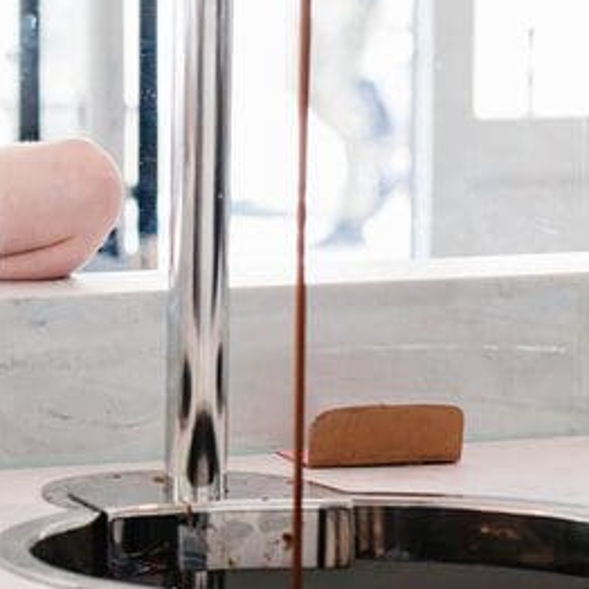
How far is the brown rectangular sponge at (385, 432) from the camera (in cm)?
228.4
